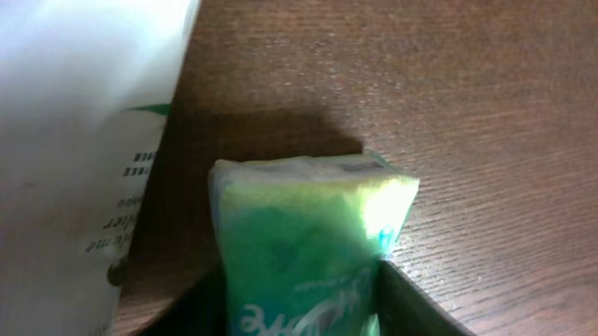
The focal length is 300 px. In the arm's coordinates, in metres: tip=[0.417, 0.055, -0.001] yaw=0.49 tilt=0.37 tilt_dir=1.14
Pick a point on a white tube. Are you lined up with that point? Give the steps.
White tube: at (84, 121)
Spot straight below the gripper: (295, 278)
Offset right in the picture: about -0.053 m
Offset up in the picture: about 0.049 m
Picture right, in the arm's axes = (cos(yaw), sin(yaw)) = (cos(0.49), sin(0.49)) = (0.882, 0.471)
Picture up, in the arm's axes = (-sin(yaw), cos(yaw)) = (-0.471, 0.882)
Move = offset right * picture right + offset up * picture up = -0.053 * (0.882, 0.471) + 0.049 * (-0.471, 0.882) = (-0.070, 0.018) m
Target = tip + move = (0.417, 0.055) + (-0.070, 0.018) = (0.347, 0.073) m
Distance to move = sqrt((-0.070)^2 + 0.018^2) = 0.072 m
Lined up (within 0.02 m)? 0.072 >= 0.02, so no
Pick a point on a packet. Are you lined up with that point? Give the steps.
Packet: at (308, 215)
Spot straight below the gripper: (295, 278)
Offset right in the picture: about -0.003 m
Offset up in the picture: about 0.028 m
Picture right, in the arm's axes = (cos(yaw), sin(yaw)) = (cos(0.49), sin(0.49)) = (0.882, 0.471)
Picture up, in the arm's axes = (-sin(yaw), cos(yaw)) = (-0.471, 0.882)
Move = offset right * picture right + offset up * picture up = -0.003 * (0.882, 0.471) + 0.028 * (-0.471, 0.882) = (-0.016, 0.023) m
Target = tip + move = (0.417, 0.055) + (-0.016, 0.023) = (0.401, 0.078) m
Distance to move = sqrt((-0.016)^2 + 0.023^2) = 0.028 m
Lined up (within 0.02 m)? 0.028 >= 0.02, so no
